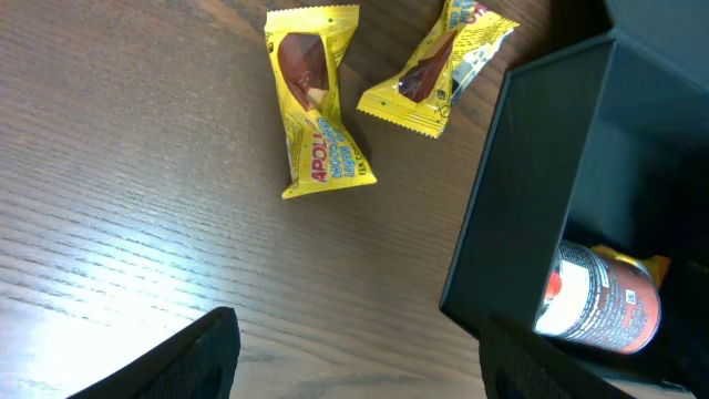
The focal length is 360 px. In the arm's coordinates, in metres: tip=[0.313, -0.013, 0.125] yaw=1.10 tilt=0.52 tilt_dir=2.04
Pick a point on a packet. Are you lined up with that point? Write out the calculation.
Packet: pixel (308, 32)
Spot straight below the gripper: (286, 244)
Error right in the image ≈ 0.009 m
Error up in the image ≈ 0.120 m
Image right, in the arm's axes = (cos(yaw), sin(yaw)) = (cos(1.10), sin(1.10)) = (0.454, 0.891)
Image up, in the arm's axes = (-sin(yaw), cos(yaw)) = (-0.891, 0.454)
Move = error right · image right + error up · image up = 0.009 · (0.454, 0.891) + 0.120 · (-0.891, 0.454) = (-0.103, 0.062) m
New position = tip + move = (0.313, -0.013) + (-0.103, 0.062) = (0.210, 0.049) m
Distance to move = √((-0.103)² + 0.062²) = 0.120 m
Lined up (within 0.02 m)? 0.120 ≥ 0.02, so no
